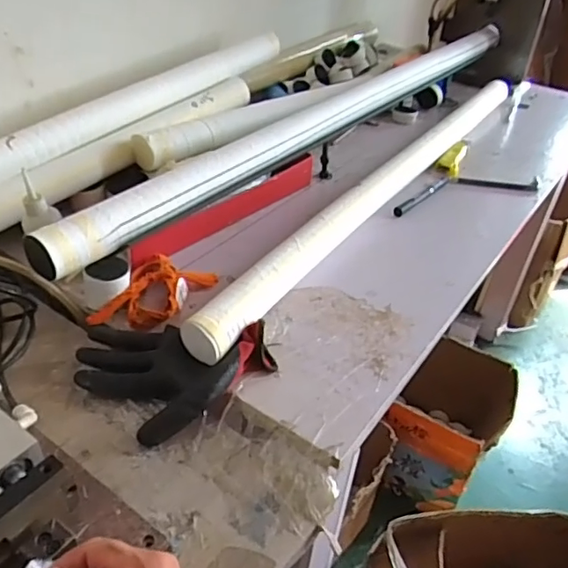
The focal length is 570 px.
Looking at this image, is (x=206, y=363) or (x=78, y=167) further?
(x=78, y=167)

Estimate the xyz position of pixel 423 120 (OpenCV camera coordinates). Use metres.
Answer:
(0.291, -0.342, 1.181)

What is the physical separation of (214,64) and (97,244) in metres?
0.527

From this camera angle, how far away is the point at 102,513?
18.19 inches

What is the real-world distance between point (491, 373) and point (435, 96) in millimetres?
604

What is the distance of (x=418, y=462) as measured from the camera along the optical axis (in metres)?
1.180

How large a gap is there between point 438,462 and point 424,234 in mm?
513

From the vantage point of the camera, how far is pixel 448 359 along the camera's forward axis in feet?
4.472

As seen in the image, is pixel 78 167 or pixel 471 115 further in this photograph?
pixel 471 115

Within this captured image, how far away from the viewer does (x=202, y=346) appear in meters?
0.562

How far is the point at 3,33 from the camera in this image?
72.2cm

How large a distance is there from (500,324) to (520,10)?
82.7 centimetres

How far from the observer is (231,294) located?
0.599 m

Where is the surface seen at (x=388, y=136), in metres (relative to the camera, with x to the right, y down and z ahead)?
(0.202, -0.286, 1.098)

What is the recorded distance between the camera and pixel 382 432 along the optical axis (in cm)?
108.8

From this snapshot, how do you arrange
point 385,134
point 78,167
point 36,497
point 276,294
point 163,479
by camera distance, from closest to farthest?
point 36,497
point 163,479
point 276,294
point 78,167
point 385,134

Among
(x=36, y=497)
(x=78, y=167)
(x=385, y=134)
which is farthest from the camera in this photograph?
(x=385, y=134)

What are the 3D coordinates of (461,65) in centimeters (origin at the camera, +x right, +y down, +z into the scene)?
(37.3, -46.0, 118.9)

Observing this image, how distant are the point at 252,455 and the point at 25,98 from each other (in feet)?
1.943

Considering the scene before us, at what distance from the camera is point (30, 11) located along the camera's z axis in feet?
2.420

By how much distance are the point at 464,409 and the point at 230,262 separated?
0.831m

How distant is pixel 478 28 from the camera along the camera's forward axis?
4.316 feet
